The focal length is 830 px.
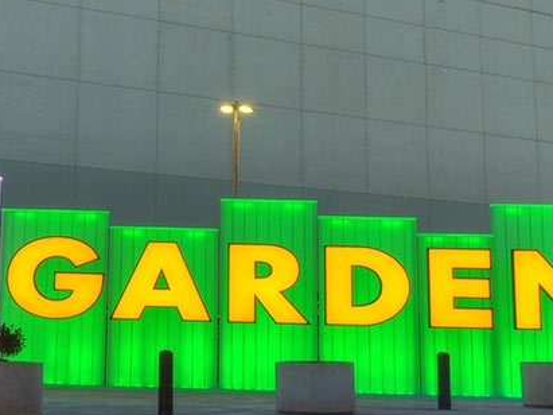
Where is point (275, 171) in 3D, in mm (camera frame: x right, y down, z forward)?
(-68, -1223, 29102)

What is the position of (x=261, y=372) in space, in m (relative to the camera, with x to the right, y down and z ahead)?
(-0.40, 4.42, 22.07)

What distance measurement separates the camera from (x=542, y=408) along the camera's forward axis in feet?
61.7

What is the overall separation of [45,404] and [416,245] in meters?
11.4

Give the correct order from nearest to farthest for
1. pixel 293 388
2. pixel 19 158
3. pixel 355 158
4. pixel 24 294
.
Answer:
pixel 293 388 → pixel 24 294 → pixel 19 158 → pixel 355 158

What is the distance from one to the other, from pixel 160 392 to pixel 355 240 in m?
10.2

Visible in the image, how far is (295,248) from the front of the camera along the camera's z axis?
22.7 metres

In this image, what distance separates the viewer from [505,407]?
61.7ft

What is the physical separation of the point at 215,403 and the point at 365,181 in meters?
14.7

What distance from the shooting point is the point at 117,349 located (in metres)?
22.0

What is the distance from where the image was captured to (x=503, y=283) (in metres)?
23.0

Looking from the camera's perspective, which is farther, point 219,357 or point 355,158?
point 355,158

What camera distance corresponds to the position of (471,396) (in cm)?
2232

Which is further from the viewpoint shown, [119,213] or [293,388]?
[119,213]

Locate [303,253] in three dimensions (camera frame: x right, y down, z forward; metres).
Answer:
(0.72, 1.27, 22.72)

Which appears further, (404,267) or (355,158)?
(355,158)

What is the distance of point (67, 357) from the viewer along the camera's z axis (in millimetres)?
21724

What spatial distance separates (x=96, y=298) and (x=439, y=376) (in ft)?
30.6

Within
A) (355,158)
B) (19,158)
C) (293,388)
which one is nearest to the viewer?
(293,388)

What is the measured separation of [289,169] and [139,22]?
7145 mm

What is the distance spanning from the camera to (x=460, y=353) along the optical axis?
891 inches

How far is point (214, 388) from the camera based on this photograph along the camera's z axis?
21999 millimetres

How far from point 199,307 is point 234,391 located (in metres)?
2.43
